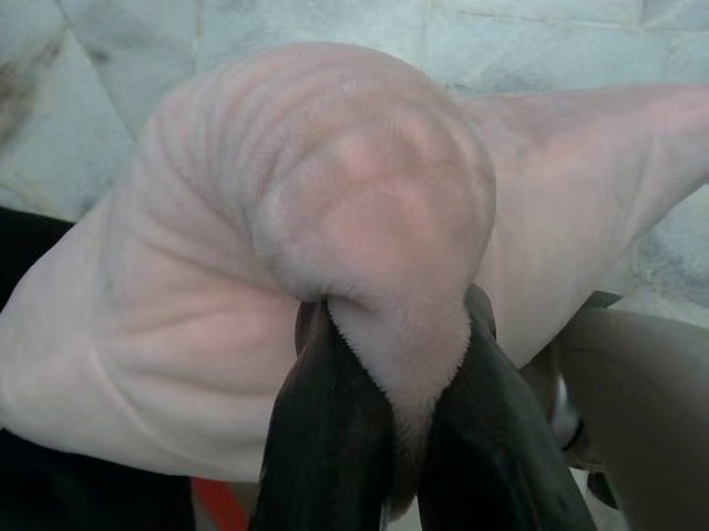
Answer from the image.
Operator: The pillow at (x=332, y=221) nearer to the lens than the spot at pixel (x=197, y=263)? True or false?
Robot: true
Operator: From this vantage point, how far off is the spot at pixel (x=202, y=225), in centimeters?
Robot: Close to 11.5 centimeters.
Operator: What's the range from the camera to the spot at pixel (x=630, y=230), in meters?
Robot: I'd estimate 0.204 meters.
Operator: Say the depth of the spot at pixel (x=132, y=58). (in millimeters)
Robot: About 737 millimeters.
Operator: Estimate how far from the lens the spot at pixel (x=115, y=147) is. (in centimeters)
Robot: Maybe 75.8 centimeters.
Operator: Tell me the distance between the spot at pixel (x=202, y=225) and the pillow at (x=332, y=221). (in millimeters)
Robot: They're about 66 millimeters apart.
